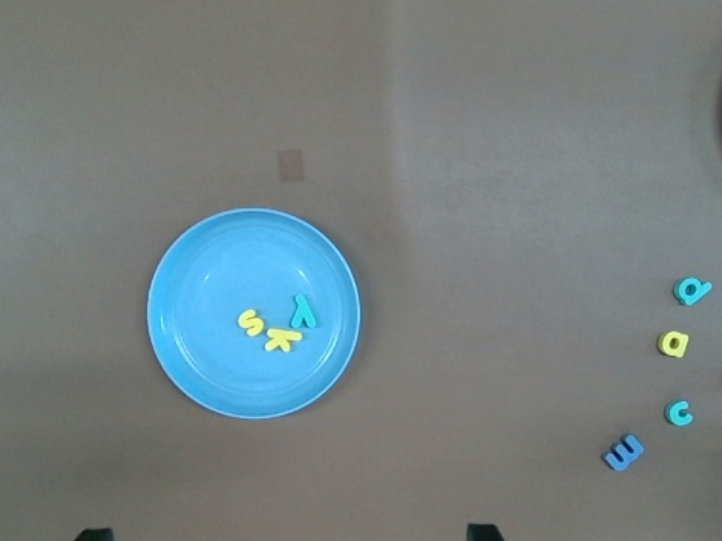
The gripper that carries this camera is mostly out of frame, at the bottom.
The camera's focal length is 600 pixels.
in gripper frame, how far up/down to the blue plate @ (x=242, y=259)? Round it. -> Up 8 cm.
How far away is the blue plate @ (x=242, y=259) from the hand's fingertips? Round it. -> Approx. 43 cm.
